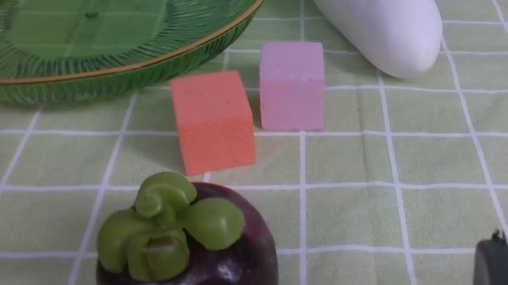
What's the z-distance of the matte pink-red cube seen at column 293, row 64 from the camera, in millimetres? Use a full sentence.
In this image, the depth of the matte pink-red cube seen at column 293, row 64 is roughly 298 millimetres.

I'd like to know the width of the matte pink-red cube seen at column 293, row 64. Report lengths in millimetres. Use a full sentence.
For the matte pink-red cube seen at column 293, row 64, the width is 33 millimetres.

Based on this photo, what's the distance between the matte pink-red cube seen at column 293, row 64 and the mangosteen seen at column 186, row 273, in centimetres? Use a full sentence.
The 3D distance between the matte pink-red cube seen at column 293, row 64 and the mangosteen seen at column 186, row 273 comes to 14.1 centimetres.

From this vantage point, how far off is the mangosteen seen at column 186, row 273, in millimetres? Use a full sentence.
The mangosteen seen at column 186, row 273 is at a depth of 188 millimetres.

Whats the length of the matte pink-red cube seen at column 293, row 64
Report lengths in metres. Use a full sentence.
Measured end to end, the matte pink-red cube seen at column 293, row 64 is approximately 0.048 metres.

